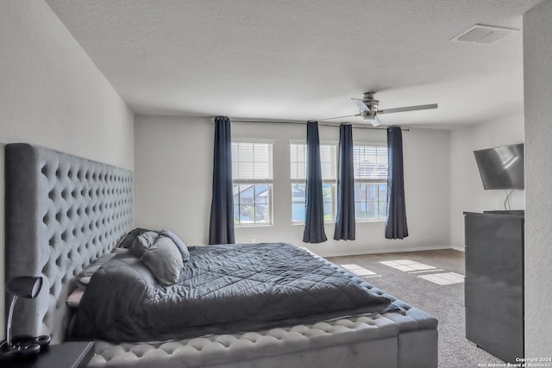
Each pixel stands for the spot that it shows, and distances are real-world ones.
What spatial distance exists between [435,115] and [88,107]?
15.9 ft

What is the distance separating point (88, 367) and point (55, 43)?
1.92 meters

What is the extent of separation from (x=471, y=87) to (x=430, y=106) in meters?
0.58

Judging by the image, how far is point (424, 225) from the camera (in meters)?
6.31

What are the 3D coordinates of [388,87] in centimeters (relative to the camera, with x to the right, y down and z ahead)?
(129, -111, 361)

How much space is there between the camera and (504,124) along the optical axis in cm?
531

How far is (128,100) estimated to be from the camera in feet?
13.1

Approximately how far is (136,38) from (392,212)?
5104mm

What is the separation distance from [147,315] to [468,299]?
252 centimetres

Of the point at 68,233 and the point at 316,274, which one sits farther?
the point at 316,274

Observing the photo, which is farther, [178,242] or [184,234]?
[184,234]

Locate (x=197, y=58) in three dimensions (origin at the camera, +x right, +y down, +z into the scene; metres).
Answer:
(-0.68, -1.09, 2.71)

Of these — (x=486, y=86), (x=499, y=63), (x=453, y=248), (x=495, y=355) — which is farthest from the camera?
(x=453, y=248)

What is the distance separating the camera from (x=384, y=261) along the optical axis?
530 centimetres

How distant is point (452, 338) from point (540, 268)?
118cm

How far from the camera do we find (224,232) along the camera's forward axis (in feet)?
16.5

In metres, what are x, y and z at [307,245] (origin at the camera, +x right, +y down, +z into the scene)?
(0.56, 1.10, 5.62)

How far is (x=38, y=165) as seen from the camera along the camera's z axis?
60.9 inches

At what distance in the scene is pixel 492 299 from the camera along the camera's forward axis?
2424 millimetres

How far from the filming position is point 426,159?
630 cm

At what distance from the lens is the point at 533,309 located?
6.33ft

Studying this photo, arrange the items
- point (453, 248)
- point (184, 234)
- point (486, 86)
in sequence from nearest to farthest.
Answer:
point (486, 86)
point (184, 234)
point (453, 248)

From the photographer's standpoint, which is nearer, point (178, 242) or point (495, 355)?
point (495, 355)
